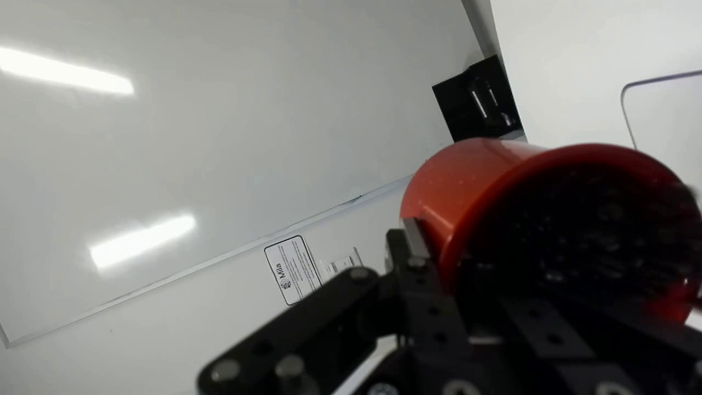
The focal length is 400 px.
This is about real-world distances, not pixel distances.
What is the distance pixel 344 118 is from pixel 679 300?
1.121 m

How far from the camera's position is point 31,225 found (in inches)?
55.30

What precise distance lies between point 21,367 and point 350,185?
153.0cm

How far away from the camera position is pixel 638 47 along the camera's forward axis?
0.253m

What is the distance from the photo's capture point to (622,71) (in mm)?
278

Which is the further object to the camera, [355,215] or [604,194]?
[355,215]

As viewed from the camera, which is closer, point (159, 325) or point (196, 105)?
point (196, 105)

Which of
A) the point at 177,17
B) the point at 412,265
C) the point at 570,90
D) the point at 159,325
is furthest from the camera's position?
the point at 159,325

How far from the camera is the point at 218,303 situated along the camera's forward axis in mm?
1461

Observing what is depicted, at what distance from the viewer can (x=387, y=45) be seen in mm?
1135

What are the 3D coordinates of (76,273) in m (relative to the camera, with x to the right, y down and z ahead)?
(-0.992, 0.275, 1.456)

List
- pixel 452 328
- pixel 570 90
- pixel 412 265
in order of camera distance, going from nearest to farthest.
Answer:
pixel 452 328 → pixel 412 265 → pixel 570 90

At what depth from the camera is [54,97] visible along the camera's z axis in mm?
1235

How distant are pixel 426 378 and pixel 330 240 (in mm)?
1286

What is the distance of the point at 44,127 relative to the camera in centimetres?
127.1

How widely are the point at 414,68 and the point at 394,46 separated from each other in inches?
3.33

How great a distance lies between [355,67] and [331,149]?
0.833ft

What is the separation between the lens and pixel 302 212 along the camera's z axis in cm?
132.9

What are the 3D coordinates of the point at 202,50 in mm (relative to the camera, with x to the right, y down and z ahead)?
(-430, -426, 1168)

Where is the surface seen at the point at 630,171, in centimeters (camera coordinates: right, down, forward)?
(9.3, -0.9, 13.4)

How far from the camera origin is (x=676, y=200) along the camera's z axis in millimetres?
133

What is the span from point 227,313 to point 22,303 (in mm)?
783

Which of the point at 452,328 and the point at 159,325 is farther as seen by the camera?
the point at 159,325
